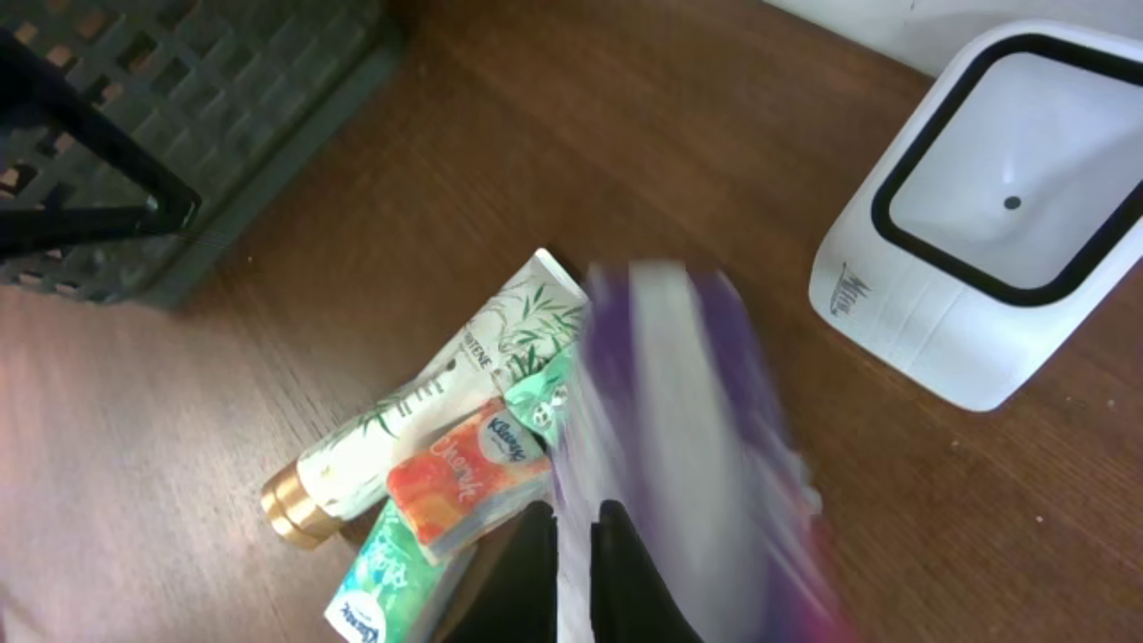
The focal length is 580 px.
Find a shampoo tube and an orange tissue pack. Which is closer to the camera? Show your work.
Shampoo tube: at (522, 329), depth: about 32.0 cm
Orange tissue pack: at (474, 479), depth: about 28.5 cm
Depths: 28.5 < 32.0
Answer: orange tissue pack
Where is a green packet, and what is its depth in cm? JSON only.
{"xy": [395, 592], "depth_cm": 29.1}
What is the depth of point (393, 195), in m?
0.440
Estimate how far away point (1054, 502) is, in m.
0.230
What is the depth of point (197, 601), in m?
0.372
